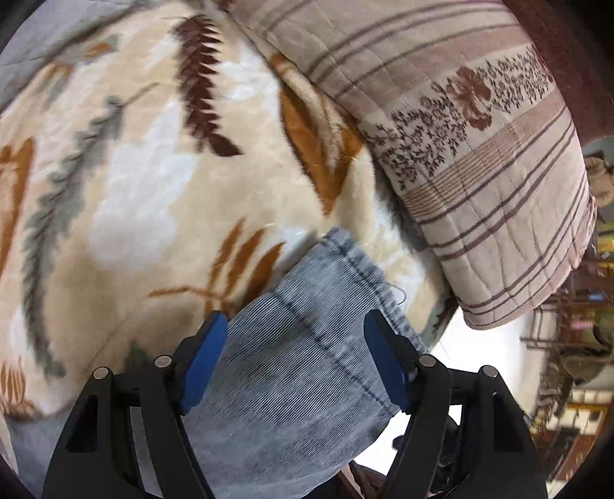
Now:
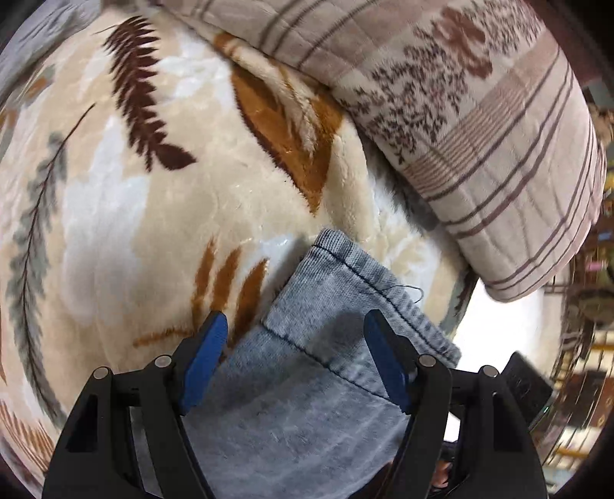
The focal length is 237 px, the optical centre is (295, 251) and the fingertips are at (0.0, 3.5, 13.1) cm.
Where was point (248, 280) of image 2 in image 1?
[265, 257]
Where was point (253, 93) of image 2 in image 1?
[295, 112]
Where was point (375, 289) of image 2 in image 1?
[367, 282]
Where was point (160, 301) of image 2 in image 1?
[184, 261]
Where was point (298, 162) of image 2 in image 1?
[321, 174]
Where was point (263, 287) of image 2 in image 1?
[275, 266]
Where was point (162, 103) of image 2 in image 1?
[219, 100]
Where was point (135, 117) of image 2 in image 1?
[194, 105]
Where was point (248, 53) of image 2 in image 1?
[298, 77]
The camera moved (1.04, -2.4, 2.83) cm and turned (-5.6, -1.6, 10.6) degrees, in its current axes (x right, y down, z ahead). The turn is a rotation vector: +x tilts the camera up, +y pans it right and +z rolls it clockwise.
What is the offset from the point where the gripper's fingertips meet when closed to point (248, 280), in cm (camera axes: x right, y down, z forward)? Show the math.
In image 1: (265, 257)
Lens distortion: small
Without the rotation = (265, 257) rotated by (5.6, 1.6, -10.6) degrees = (271, 239)
Parallax in y = 239 − 280 = -41 px
Pixels from centre = 239 − 251 = -12 px
Depth = (focal length × move down − pixels from centre × move ahead) ÷ parallax = (237 × (-2.4) − (-12) × 2.83) ÷ (-41) = (-568.8 − (-33.96)) ÷ (-41) = -534.84 ÷ (-41) = 13.0 cm
Right of the camera = (x − centre x) × depth ÷ focal length = (248 − 295) × 13.0 ÷ 237 = -2.6 cm
Down from the camera = (y − centre y) × depth ÷ focal length = (280 − 251) × 13.0 ÷ 237 = 1.6 cm
Offset = (right, down, depth) − fingertips = (-2.6, 1.6, 13.0) − (0.0, 3.5, 13.1) = (-2.6, -1.9, -0.1) cm
If I closed now, would that point be between the fingertips? no
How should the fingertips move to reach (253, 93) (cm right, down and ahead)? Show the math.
In image 1: (295, 112)
Lens distortion: too large to triangulate
Estimated depth ≈ 13.2 cm
Right of the camera ≈ -2.8 cm
Down from the camera ≈ -10.6 cm
Offset = (right, down, depth) − fingertips = (-2.8, -10.6, 13.2) − (0.0, 3.5, 13.1) = (-2.8, -14.1, 0.1) cm
If I closed now, would that point be between the fingertips? no
